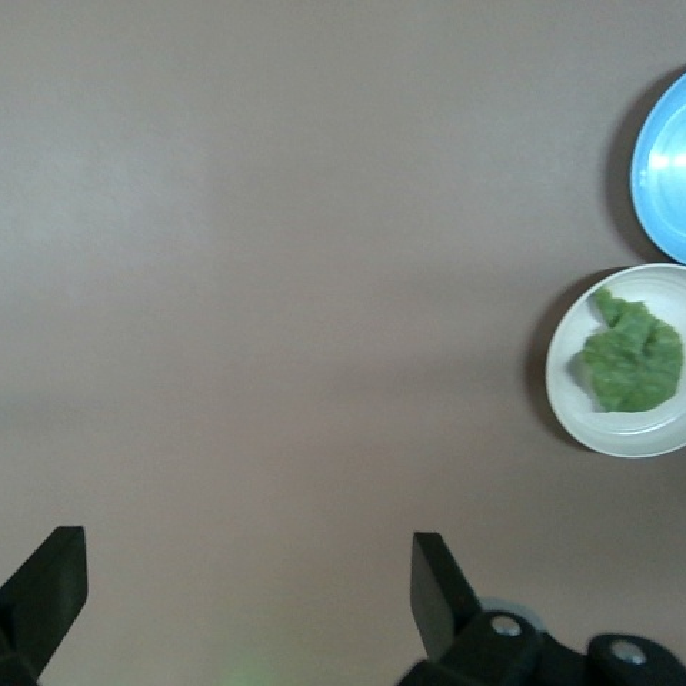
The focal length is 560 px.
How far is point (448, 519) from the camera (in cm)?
61.0
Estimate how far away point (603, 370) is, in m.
0.546
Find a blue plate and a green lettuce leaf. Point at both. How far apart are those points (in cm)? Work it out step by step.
Blue plate: at (685, 157), depth ≈ 52.0 cm
Green lettuce leaf: at (633, 360), depth ≈ 54.2 cm
Difference across the image ≈ 19.6 cm
Depth difference = 54.2 − 52.0 = 2.2 cm
Total distance = √(difference across the image² + depth difference²) = √(19.6² + 2.2²) = 19.7 cm
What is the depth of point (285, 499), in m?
0.608
